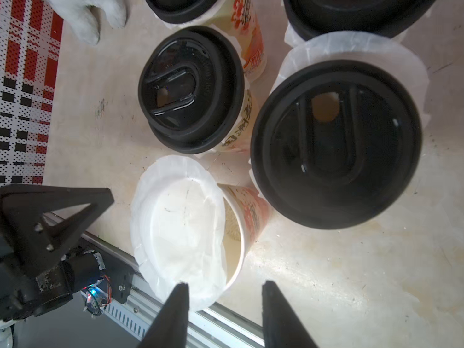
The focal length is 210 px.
how much do we shift the wrist sideways to center the fingers on the black lid near (383, 14)
Roughly 3.4 inches to the right.

Self-check: in my camera frame, up or down to aim at the black lid near (383, 14)?
I'd say up.

How much farther forward along the tool axis is the black lid near (383, 14) than the fingertips?
That'd be 3.1 inches.

